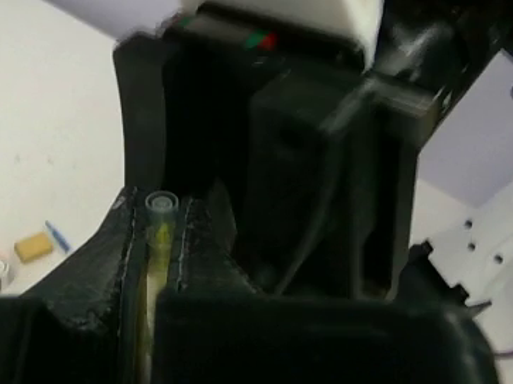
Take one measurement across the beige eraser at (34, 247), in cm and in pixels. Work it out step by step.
True span ≈ 3.6 cm
Opposite edges: (17, 254), (51, 241)
Apparent span = √((51 − 17)² + (254 − 241)²) = 36 px
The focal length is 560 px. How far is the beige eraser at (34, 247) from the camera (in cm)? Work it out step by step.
Distance = focal length × true span ÷ apparent span = 560 × 3.6 ÷ 36 = 56.0 cm
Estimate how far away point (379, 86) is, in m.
0.122
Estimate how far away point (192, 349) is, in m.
0.032
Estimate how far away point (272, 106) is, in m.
0.119
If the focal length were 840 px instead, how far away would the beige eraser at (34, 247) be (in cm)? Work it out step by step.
Distance = focal length × true span ÷ apparent span = 840 × 3.6 ÷ 36 = 84.0 cm
